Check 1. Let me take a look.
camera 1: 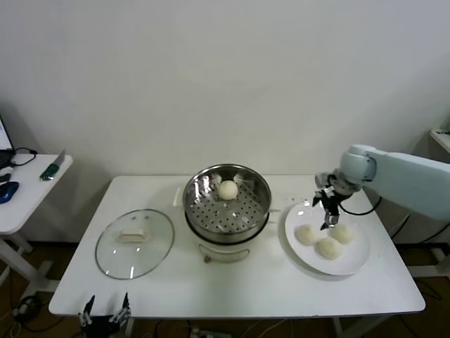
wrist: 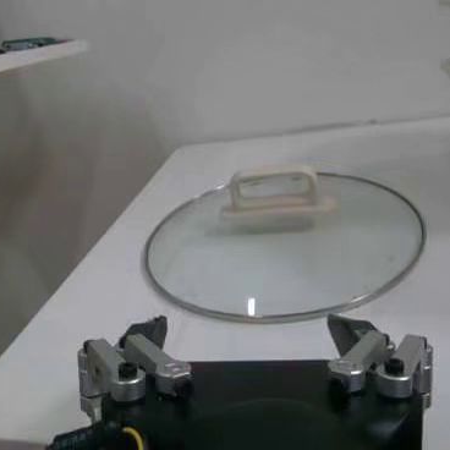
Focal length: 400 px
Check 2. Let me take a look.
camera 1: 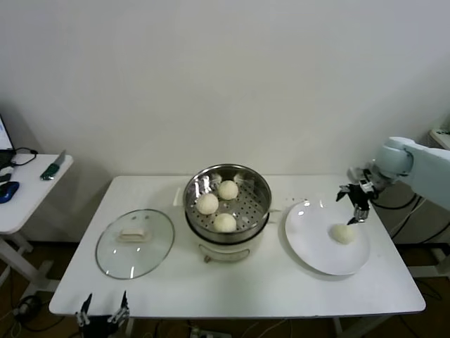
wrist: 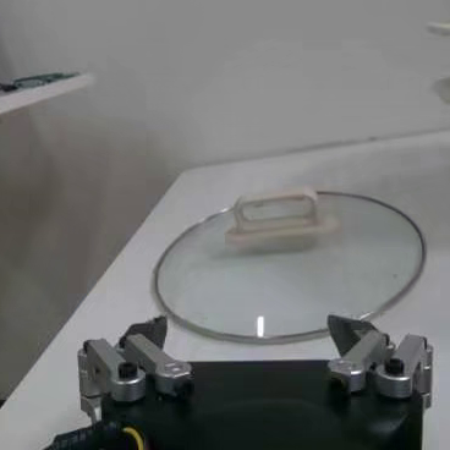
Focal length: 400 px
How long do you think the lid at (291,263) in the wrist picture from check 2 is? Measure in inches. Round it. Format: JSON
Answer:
{"value_in": 11}
